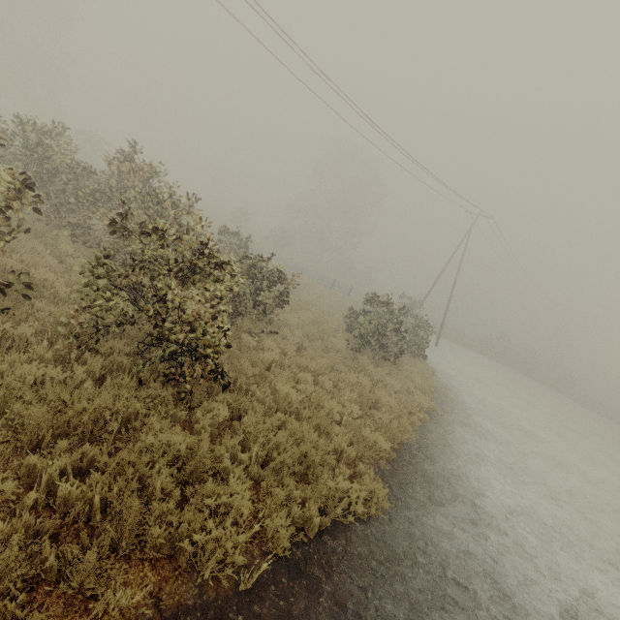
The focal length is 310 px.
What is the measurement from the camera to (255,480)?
497 cm

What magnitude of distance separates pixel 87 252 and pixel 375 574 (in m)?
10.9

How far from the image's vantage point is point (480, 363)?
106 feet

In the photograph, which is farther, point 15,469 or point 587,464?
point 587,464

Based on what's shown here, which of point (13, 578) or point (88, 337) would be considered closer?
point (13, 578)

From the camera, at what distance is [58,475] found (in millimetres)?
3543

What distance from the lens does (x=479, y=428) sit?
41.5ft

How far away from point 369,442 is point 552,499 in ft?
25.4

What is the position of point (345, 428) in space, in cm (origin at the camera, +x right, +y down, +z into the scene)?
(82, 276, 720)

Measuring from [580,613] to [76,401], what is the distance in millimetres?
9391

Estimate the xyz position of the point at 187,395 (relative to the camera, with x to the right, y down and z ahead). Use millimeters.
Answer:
(-2092, 1464, 5293)

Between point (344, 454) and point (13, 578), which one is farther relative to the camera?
point (344, 454)

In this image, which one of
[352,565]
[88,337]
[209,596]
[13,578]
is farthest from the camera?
[88,337]

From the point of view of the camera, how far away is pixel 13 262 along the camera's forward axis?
6.83 meters

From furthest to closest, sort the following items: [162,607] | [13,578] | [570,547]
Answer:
[570,547], [162,607], [13,578]

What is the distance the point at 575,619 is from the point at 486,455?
507 cm

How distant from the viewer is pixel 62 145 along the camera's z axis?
9.16 meters

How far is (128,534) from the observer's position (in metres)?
3.19

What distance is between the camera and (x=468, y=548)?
5.88 m

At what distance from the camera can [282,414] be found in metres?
6.80

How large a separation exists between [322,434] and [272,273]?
556 centimetres
